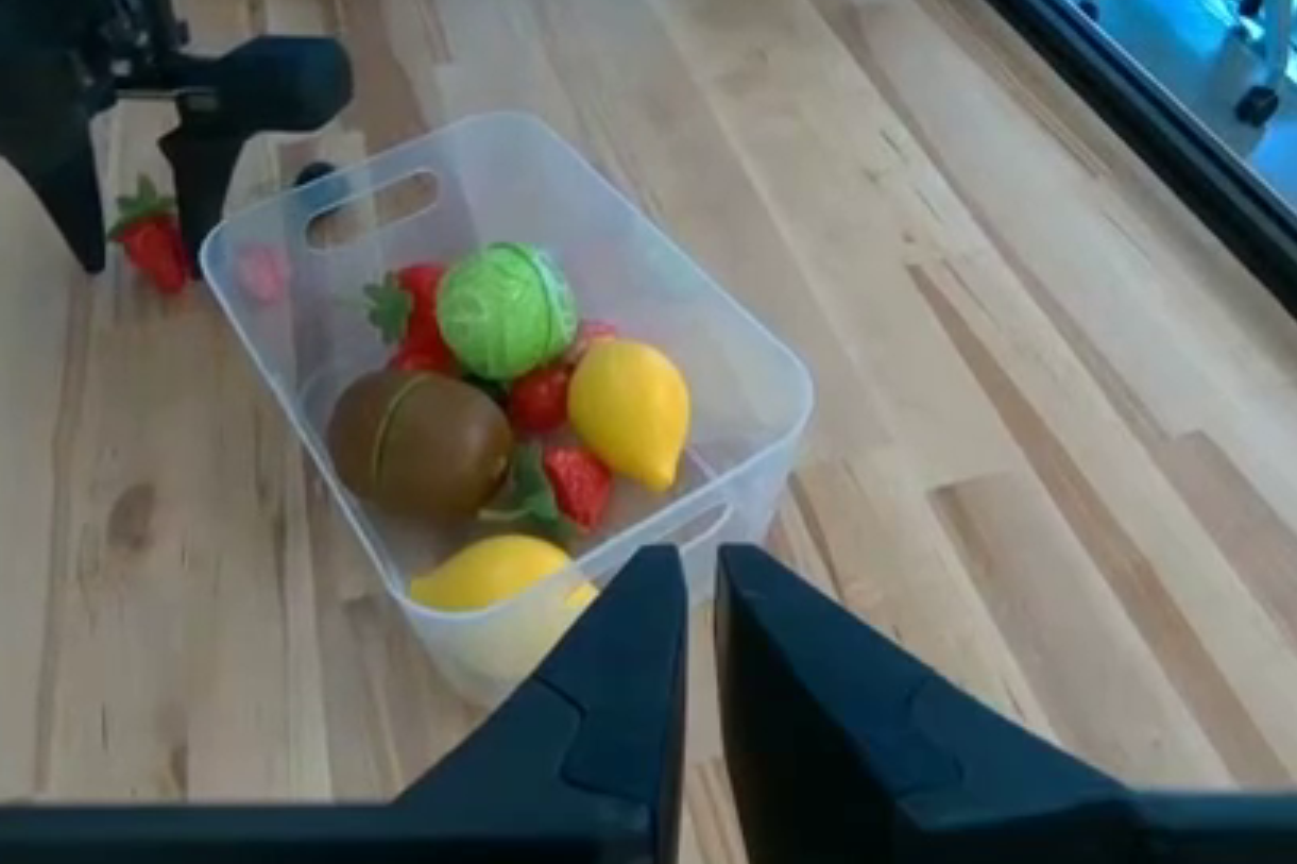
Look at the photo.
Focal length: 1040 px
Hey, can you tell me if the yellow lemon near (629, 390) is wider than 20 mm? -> Yep.
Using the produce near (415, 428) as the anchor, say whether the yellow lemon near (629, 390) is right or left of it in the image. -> Right.
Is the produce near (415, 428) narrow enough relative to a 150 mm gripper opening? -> Yep.
